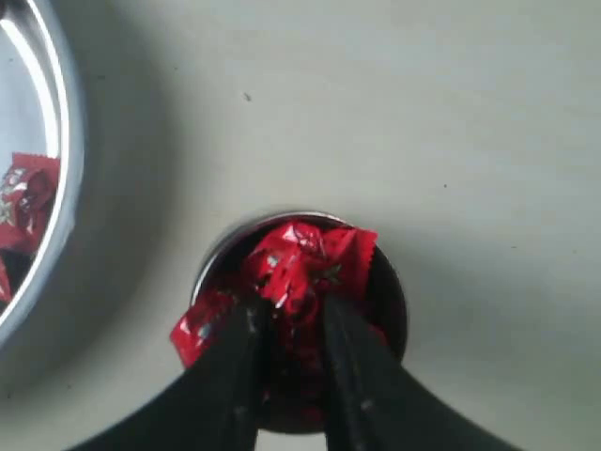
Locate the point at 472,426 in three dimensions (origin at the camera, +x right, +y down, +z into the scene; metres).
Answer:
(0.025, 0.031, 0.067)

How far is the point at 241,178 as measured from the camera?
21.7cm

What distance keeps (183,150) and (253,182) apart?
3.5cm

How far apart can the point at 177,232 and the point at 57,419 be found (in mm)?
95

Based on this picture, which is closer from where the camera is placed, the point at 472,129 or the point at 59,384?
the point at 59,384

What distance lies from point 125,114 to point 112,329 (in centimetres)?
9.7

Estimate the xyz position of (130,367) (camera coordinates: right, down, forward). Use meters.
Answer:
(-0.075, 0.072, 0.208)

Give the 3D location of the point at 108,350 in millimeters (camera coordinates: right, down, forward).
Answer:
(-85, 64, 207)

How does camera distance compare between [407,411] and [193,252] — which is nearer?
[407,411]

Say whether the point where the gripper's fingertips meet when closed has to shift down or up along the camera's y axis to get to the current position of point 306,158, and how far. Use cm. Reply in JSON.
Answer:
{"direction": "up", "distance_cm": 5.5}

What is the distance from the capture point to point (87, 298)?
0.21m

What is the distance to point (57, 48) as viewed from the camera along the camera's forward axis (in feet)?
0.58

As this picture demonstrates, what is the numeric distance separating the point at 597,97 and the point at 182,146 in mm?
209

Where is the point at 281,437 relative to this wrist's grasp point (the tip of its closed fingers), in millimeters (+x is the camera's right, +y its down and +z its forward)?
(-8, 73, 92)

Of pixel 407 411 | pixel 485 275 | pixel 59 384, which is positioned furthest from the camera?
pixel 485 275

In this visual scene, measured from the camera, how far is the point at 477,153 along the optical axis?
0.23 metres

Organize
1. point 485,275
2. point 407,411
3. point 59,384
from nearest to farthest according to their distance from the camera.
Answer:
point 407,411 < point 59,384 < point 485,275

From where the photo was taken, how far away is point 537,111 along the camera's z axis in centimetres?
23.4

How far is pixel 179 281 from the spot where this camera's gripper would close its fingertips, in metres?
0.11

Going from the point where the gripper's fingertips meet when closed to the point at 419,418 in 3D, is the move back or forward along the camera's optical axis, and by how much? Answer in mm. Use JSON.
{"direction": "back", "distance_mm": 53}

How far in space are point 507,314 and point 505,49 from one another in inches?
5.17

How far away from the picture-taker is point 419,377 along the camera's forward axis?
0.22 metres

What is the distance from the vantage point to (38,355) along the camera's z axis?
8.04 inches

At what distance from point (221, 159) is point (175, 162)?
2.1 cm

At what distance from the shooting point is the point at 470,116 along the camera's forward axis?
0.755 feet

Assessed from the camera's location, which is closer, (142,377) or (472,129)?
(142,377)

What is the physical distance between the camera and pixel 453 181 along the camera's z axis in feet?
0.75
